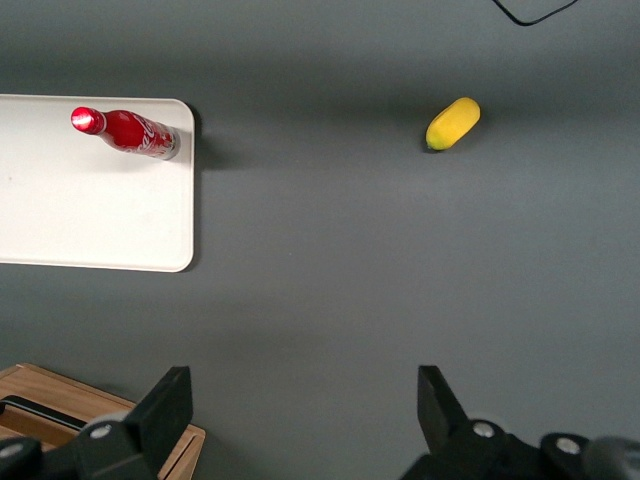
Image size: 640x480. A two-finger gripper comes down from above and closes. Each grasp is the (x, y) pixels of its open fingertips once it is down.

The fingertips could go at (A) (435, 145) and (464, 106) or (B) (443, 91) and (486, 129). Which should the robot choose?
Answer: B

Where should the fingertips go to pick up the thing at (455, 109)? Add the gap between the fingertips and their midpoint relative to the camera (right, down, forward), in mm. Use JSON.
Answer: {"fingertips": [[434, 109], [464, 142]], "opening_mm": 65, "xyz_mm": [182, -168, 562]}

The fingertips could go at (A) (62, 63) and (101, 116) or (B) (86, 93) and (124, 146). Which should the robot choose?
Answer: B

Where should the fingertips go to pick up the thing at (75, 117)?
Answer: [[102, 147], [113, 106]]

